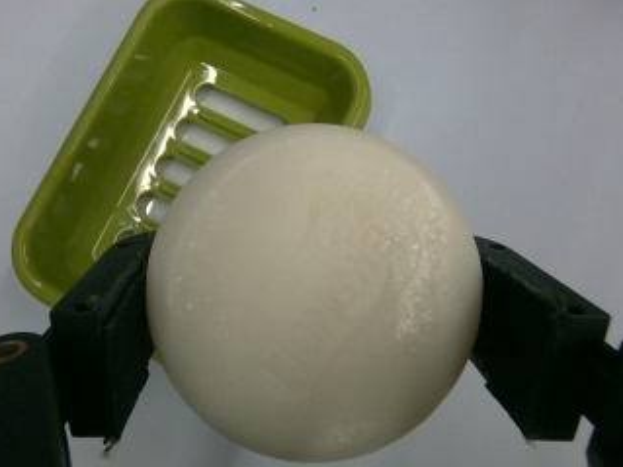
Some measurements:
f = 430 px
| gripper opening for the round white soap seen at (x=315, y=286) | 6 cm |
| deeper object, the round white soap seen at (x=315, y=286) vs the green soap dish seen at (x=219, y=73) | the green soap dish |
